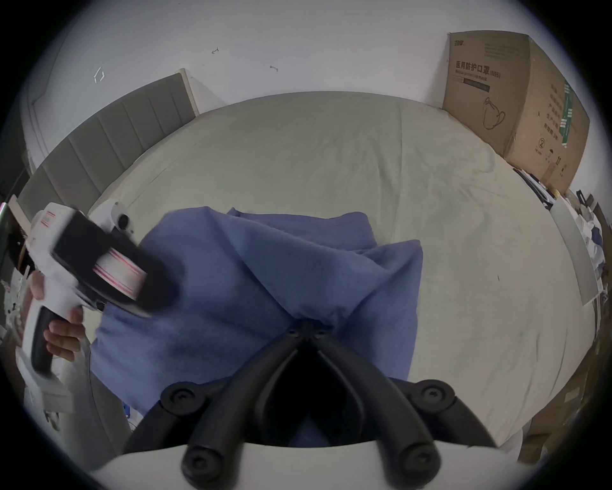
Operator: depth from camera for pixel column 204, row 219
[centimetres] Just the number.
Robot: 14.9
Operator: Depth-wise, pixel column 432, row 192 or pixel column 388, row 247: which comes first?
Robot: pixel column 388, row 247
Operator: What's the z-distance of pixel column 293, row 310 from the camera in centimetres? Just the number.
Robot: 11.9
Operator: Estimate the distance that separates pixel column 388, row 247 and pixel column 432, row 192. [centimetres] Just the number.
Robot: 12.7
